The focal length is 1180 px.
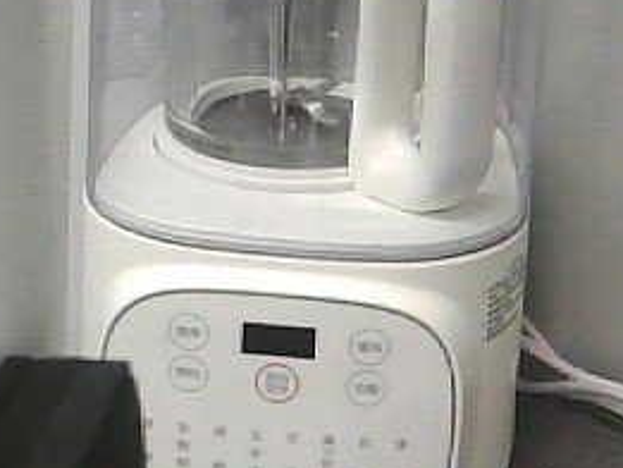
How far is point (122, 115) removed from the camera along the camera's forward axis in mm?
558

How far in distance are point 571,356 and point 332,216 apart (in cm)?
24.6

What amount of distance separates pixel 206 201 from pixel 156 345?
6.0 cm

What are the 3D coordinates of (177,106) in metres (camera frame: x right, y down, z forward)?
(-0.062, -0.060, 0.560)

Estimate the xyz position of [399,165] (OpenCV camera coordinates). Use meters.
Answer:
(0.037, -0.028, 0.497)

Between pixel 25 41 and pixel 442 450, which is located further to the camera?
pixel 25 41

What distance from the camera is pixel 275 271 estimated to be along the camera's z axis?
47.1 cm

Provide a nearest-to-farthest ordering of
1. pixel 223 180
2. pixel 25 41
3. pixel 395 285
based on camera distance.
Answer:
pixel 395 285, pixel 223 180, pixel 25 41

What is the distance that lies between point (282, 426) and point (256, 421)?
0.011 m

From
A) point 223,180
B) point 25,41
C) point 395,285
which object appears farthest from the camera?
point 25,41

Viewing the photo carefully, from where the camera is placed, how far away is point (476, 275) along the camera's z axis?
0.479 metres

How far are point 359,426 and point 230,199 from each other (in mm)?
106

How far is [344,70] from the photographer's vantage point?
20.36 inches

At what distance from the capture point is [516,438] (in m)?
0.643

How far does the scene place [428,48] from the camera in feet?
1.516

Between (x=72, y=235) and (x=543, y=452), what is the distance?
289 millimetres

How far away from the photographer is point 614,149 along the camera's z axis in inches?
24.50

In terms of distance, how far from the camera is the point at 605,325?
0.664m

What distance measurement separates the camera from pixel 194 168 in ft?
1.685

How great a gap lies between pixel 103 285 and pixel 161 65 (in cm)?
11.9

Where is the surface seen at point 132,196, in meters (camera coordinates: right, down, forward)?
(-0.073, -0.016, 0.499)

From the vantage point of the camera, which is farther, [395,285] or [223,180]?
[223,180]
